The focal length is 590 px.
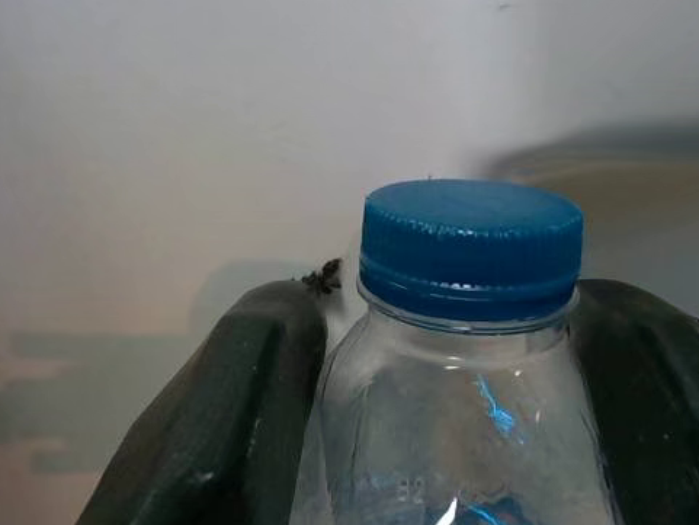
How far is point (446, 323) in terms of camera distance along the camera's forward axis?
0.244 ft

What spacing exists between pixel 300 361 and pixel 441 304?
0.068 feet

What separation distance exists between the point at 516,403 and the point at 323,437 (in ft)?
0.098

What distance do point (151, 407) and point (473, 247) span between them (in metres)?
0.040

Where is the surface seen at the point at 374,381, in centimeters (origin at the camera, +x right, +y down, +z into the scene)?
(0.4, 1.7, 8.4)

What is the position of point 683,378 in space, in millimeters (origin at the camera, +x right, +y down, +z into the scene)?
(37, 13, 63)

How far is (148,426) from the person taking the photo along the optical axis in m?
0.066

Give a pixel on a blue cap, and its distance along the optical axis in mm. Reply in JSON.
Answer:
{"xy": [473, 249], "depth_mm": 68}

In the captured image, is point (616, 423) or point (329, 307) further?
point (329, 307)

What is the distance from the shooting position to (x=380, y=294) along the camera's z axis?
0.253ft

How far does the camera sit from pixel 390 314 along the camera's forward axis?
7.8 cm

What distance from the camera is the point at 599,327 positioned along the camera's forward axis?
0.080 m

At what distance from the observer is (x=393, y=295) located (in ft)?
0.247

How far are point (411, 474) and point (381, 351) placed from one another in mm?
18

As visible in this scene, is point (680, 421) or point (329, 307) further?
point (329, 307)

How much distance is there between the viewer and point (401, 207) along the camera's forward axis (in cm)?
7.5

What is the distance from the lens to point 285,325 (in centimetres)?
7.5
